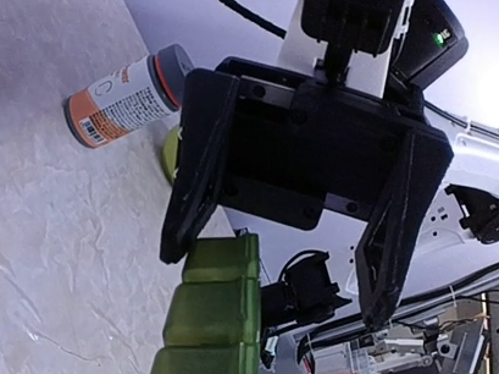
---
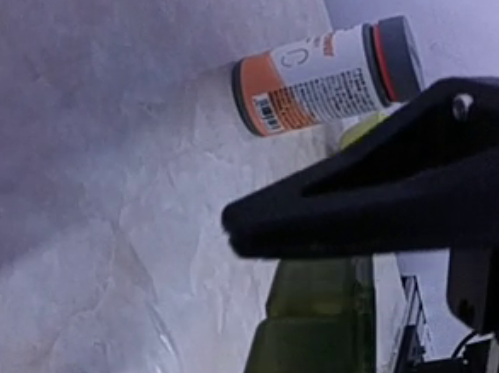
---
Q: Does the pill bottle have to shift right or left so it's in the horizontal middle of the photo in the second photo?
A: left
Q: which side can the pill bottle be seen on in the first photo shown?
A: left
